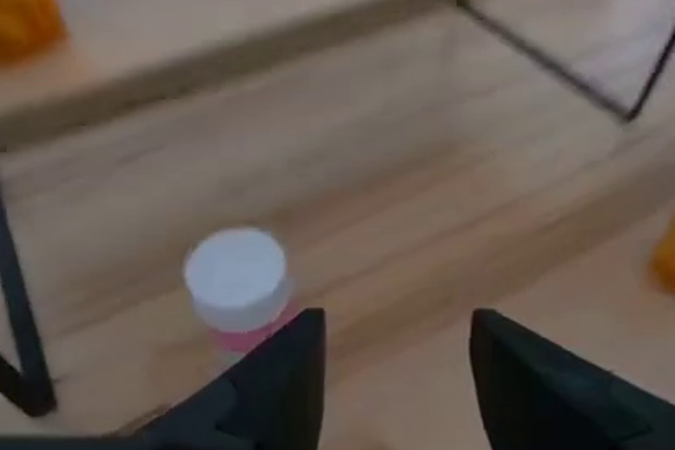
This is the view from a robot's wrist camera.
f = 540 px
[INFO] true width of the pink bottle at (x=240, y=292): 1.4 inches
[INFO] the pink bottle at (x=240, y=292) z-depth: 7.8 inches
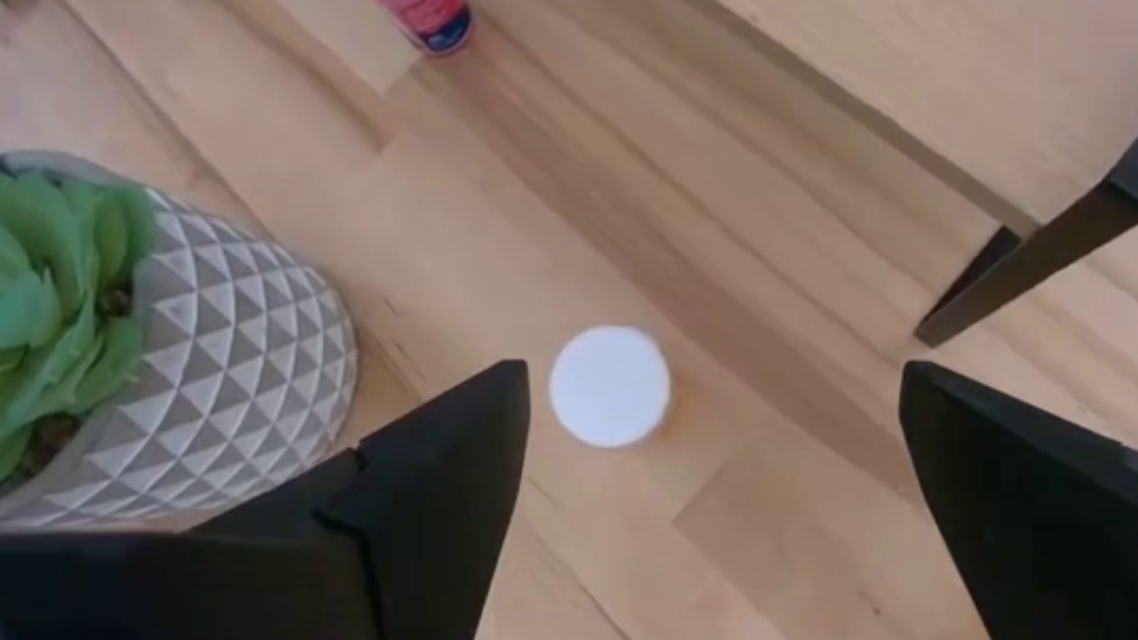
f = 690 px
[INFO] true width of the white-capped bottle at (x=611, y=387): 1.8 inches
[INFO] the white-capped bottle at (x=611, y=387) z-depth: 9.9 inches
